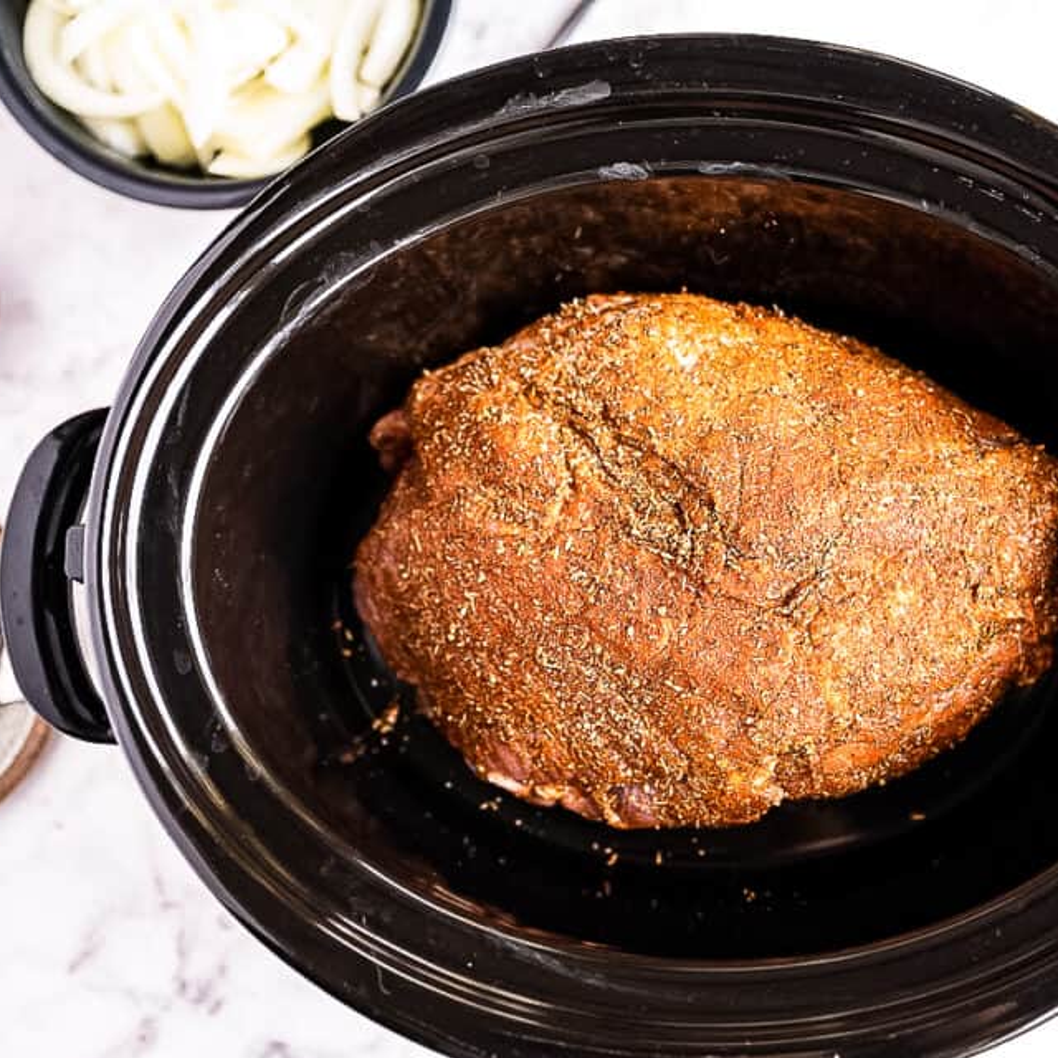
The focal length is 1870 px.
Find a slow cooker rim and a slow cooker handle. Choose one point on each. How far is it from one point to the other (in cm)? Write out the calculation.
Slow cooker rim: at (757, 969), depth: about 52.4 cm
Slow cooker handle: at (52, 579), depth: about 54.7 cm
Gap across the image: about 23.3 cm
Depth gap = 54.7 - 52.4 = 2.3 cm
Total distance = sqrt(gap across the image^2 + depth gap^2) = sqrt(23.3^2 + 2.3^2) = 23.4 cm
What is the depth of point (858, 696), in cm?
55.3
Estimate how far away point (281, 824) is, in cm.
53.3
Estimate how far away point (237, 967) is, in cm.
65.2
